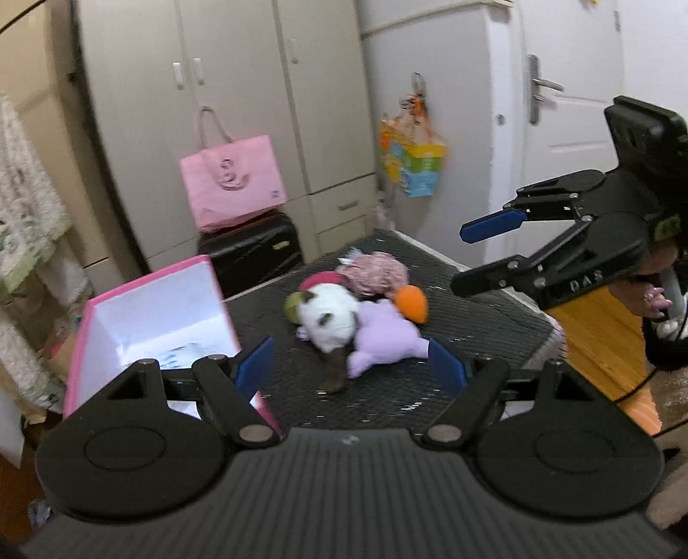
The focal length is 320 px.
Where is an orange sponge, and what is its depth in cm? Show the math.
Position in the image: (409, 299)
Opposite edges: (401, 287), (425, 321)
Apparent span = sqrt((425 - 401)^2 + (321 - 287)^2) = 42 px
Real span ≈ 5.6 cm
Depth = focal length * real span / apparent span = 320 * 5.6 / 42 = 42.7 cm
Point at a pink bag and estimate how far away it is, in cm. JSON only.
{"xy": [232, 183], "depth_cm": 98.2}
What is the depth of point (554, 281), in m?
0.138
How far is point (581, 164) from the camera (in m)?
0.962
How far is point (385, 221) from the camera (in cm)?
139.5
